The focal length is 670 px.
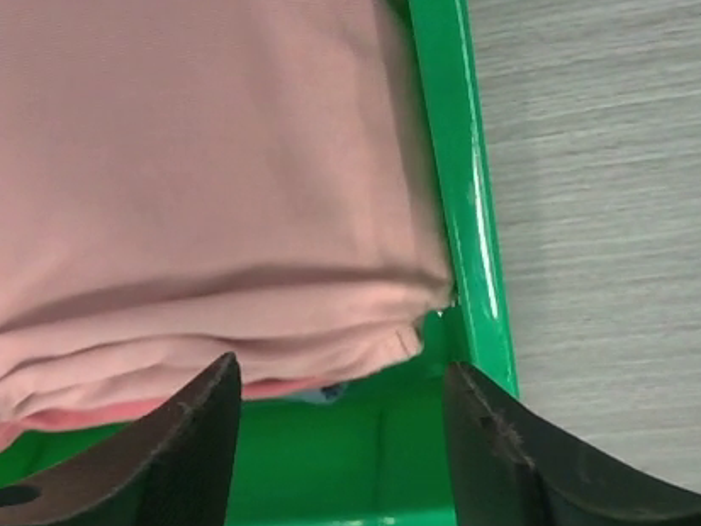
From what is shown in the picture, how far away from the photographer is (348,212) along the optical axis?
0.18 meters

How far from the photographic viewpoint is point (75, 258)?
195mm

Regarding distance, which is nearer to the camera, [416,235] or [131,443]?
[131,443]

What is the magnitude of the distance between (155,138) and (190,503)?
0.12 meters

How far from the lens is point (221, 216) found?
0.618 feet

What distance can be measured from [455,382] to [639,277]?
135mm

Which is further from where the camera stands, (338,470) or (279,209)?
(338,470)

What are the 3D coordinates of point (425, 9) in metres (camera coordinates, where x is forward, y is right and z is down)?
(0.137, 0.015, -0.052)

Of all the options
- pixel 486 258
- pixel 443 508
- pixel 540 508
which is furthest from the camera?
pixel 443 508

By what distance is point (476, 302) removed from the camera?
0.561ft

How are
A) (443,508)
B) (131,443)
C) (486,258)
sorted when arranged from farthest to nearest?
(443,508) > (486,258) > (131,443)

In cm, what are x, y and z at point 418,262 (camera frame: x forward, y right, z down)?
(18.9, 1.9, 0.0)

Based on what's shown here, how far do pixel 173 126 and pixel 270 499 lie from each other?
0.430ft

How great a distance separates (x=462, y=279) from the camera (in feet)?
0.55

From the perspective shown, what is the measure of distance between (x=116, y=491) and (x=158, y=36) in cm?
13.3

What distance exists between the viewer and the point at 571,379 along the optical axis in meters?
0.26

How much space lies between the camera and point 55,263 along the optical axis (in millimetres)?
196

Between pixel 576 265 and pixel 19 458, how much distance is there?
0.773 ft

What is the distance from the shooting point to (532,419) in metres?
0.10

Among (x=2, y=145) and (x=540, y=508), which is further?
(x=2, y=145)

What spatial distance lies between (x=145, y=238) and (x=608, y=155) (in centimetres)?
14.6

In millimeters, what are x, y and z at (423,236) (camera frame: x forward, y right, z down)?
(183, 20, -7)

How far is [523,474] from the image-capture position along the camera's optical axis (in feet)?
0.26
